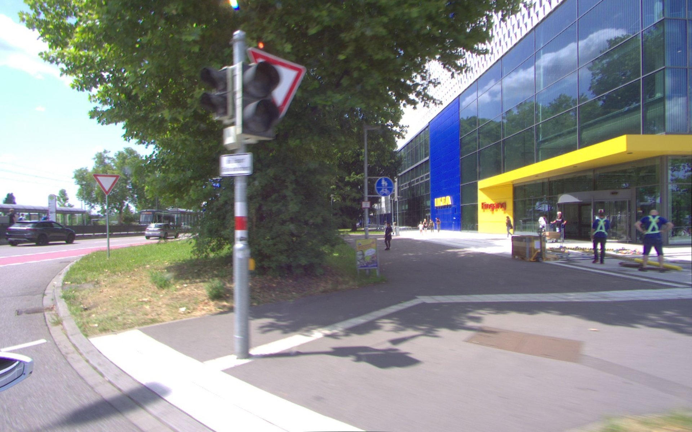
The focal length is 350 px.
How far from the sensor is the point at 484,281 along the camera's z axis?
10.0 metres

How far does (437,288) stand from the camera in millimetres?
9123

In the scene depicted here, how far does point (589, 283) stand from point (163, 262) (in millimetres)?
11952

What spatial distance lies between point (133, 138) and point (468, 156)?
48.6 metres

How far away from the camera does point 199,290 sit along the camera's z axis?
23.5 ft

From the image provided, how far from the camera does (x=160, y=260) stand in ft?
36.6

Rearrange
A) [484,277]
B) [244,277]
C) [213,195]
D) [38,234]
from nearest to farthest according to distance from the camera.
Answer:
1. [244,277]
2. [213,195]
3. [484,277]
4. [38,234]

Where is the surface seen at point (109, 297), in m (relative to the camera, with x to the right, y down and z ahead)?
(-4.53, 1.38, 6.77)

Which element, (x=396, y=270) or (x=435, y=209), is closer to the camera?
(x=396, y=270)

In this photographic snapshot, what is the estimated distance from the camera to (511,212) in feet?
104

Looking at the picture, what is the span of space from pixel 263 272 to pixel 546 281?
756 cm

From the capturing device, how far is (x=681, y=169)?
3845cm

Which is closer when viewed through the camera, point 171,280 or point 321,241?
point 171,280

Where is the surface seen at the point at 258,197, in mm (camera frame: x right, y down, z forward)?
(-2126, -573, 8523)

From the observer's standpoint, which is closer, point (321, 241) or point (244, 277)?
point (244, 277)

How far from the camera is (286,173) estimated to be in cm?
939

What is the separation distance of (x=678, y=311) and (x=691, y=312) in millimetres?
185

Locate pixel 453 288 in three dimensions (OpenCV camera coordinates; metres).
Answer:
(2.67, 1.58, 8.78)

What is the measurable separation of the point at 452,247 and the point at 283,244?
52.4 feet

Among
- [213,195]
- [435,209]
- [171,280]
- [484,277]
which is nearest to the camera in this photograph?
[171,280]

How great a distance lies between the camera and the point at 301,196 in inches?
371

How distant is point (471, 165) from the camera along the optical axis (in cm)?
5290

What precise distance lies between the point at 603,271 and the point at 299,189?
992cm
